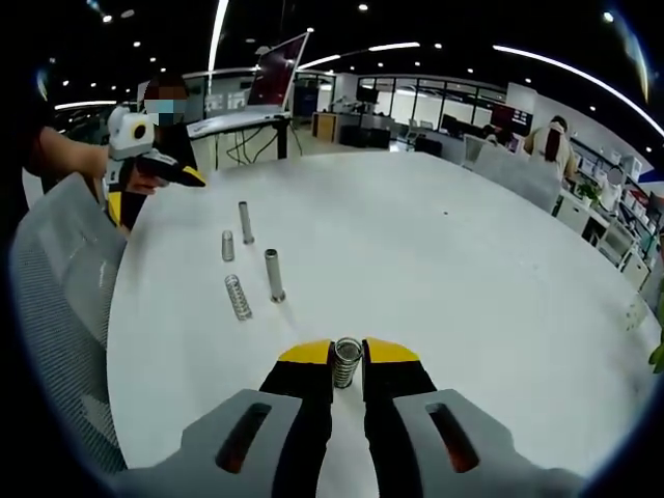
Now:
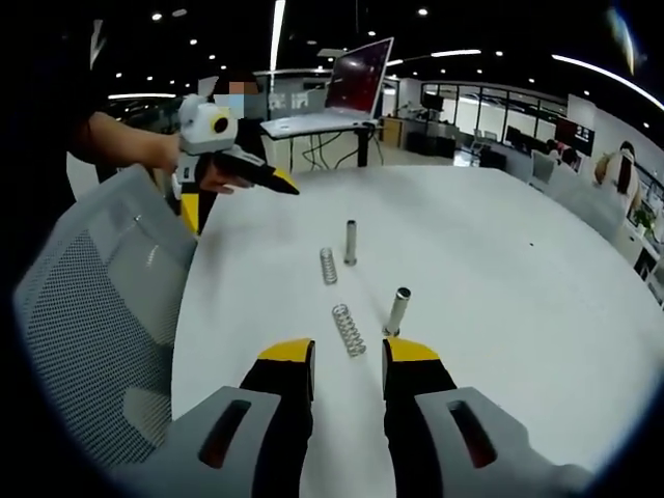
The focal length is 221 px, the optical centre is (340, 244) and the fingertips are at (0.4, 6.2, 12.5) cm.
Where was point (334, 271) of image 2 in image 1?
[232, 251]
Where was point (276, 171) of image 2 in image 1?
[185, 168]
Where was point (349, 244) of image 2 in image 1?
[243, 225]
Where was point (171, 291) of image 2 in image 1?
[106, 287]
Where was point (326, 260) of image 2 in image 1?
[227, 243]
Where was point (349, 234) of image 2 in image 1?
[242, 216]
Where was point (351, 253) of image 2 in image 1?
[248, 234]
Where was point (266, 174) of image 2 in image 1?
[177, 172]
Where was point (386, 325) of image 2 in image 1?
[272, 293]
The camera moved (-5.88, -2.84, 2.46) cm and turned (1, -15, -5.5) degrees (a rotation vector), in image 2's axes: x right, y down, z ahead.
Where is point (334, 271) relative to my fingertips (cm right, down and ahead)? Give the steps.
Match in image 1: (232, 251)
Lens distortion: too large to triangulate
Depth ≈ 26.6 cm
Right of the camera = (x - centre x) · depth / focal length = (334 - 340) · 26.6 / 221 = -0.7 cm
Down from the camera = (y - centre y) · depth / focal length = (271 - 244) · 26.6 / 221 = 3.2 cm
From the fingertips = (right, down, depth) - fingertips = (-0.7, 3.2, 26.6) - (0.4, 6.2, 12.5) = (-1.1, -3.0, 14.1) cm
Between the fingers? no
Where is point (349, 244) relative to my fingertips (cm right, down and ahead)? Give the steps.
Match in image 1: (243, 225)
Lens distortion: too large to triangulate
Depth ≈ 26.7 cm
Right of the camera = (x - centre x) · depth / focal length = (349 - 340) · 26.7 / 221 = 1.1 cm
Down from the camera = (y - centre y) · depth / focal length = (244 - 244) · 26.7 / 221 = 0.0 cm
From the fingertips = (right, down, depth) - fingertips = (1.1, 0.0, 26.7) - (0.4, 6.2, 12.5) = (0.7, -6.2, 14.2) cm
Between the fingers? no
